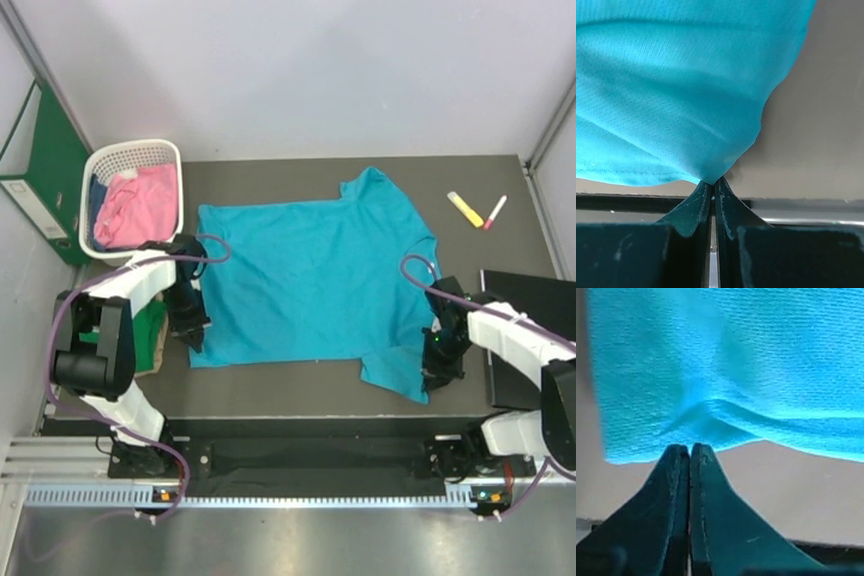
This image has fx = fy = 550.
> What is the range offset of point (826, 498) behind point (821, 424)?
0.078 m
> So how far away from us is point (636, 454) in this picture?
0.179 m
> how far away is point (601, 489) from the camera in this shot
0.239 m
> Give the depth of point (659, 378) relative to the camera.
0.154 m
